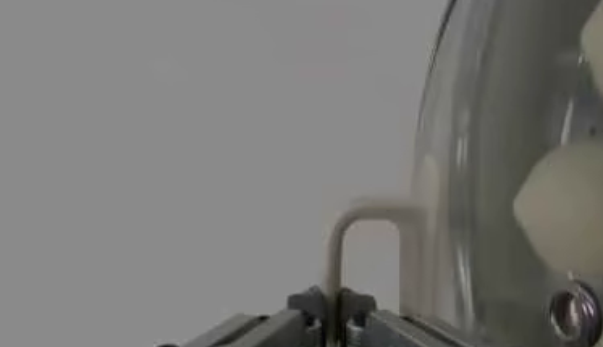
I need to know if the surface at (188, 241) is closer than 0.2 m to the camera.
no
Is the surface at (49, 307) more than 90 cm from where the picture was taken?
no
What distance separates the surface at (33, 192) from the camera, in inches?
I'd say 20.5 in.
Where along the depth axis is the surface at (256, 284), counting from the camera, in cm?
About 53.1 cm.
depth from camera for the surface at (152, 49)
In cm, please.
The surface at (152, 49) sits about 51.9 cm away.
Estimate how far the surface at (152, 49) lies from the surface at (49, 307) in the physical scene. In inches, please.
About 10.9 in.
